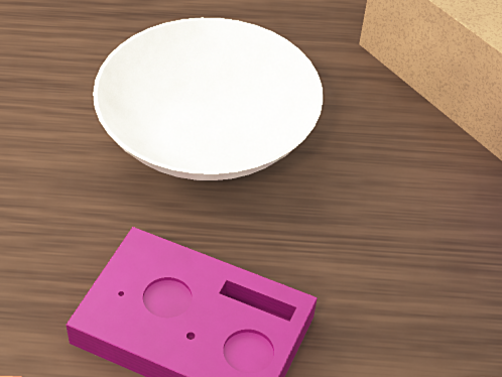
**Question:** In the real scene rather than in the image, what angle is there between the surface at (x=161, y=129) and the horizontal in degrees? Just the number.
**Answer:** 3

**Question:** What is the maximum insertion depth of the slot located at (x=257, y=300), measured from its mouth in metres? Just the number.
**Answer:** 0.017

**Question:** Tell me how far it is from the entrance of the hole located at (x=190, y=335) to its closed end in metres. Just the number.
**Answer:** 0.004

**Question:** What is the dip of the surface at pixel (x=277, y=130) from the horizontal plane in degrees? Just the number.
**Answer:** 36

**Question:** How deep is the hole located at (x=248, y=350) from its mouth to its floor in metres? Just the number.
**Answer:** 0.004

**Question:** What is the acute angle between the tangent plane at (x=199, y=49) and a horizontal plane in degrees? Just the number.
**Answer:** 50

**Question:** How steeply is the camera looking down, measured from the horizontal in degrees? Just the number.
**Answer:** 48

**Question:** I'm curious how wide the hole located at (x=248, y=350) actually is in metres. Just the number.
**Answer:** 0.034

